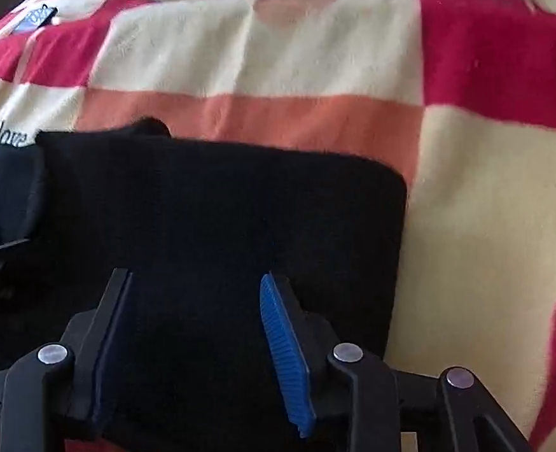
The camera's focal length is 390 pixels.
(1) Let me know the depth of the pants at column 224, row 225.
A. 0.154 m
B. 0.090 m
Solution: A
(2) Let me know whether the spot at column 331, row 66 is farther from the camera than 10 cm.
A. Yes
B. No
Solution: A
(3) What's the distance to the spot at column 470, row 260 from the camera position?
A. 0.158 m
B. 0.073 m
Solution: A
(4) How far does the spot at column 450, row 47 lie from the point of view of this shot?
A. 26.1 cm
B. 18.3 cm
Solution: B
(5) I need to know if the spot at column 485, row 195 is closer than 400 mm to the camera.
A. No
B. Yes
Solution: B
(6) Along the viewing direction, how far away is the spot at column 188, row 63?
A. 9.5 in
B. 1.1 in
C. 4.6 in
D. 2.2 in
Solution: A
